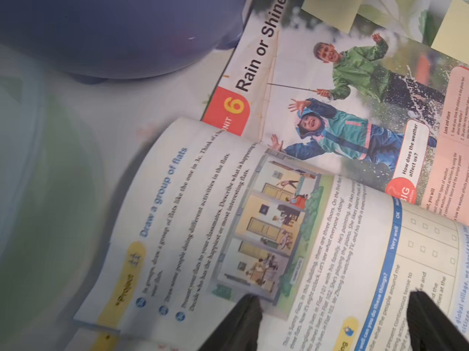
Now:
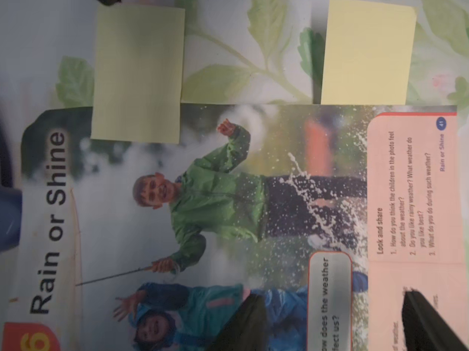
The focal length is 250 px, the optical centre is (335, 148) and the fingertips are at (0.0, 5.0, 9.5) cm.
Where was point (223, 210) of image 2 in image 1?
[363, 79]
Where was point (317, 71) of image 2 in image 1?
[428, 33]
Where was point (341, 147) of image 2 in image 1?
[435, 73]
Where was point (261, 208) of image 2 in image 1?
[385, 86]
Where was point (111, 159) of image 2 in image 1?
[307, 25]
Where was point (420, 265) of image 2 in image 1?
[465, 146]
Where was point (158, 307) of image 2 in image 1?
[316, 112]
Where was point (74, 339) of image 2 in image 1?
[260, 111]
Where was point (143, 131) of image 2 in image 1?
[331, 18]
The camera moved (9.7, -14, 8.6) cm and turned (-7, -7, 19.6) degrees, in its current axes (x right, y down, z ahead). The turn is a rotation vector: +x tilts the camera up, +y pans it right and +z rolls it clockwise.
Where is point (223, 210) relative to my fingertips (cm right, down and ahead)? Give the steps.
In image 1: (363, 79)
Lens distortion: small
Corrected for the turn = (363, 79) rotated by (7, 7, -19.6) degrees = (364, 33)
Shift in y = 33 - 210 = -177 px
Pixels from centre = 33 - 148 = -115 px
Depth = (focal length * move down - pixels from centre * move ahead) / shift = (250 * (-14) - (-115) * 8.6) / (-177) = (-3500 - (-989)) / (-177) = -2511 / (-177) = 14.2 cm
Right of the camera ≈ -6.4 cm
Down from the camera ≈ 3.3 cm
From the fingertips = (right, down, depth) - fingertips = (-6.4, 3.3, 14.2) - (0.0, 5.0, 9.5) = (-6.4, -1.7, 4.7) cm
Between the fingers? no
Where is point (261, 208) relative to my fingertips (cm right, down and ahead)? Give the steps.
In image 1: (385, 86)
Lens distortion: small
Corrected for the turn = (385, 86) rotated by (7, 7, -19.6) degrees = (389, 31)
Shift in y = 31 - 208 = -177 px
Pixels from centre = 31 - 148 = -117 px
Depth = (focal length * move down - pixels from centre * move ahead) / shift = (250 * (-14) - (-117) * 8.6) / (-177) = (-3500 - (-1006.2)) / (-177) = -2493.8 / (-177) = 14.1 cm
Right of the camera ≈ -4.2 cm
Down from the camera ≈ 3.1 cm
From the fingertips = (right, down, depth) - fingertips = (-4.2, 3.1, 14.1) - (0.0, 5.0, 9.5) = (-4.2, -1.9, 4.6) cm
Between the fingers? no
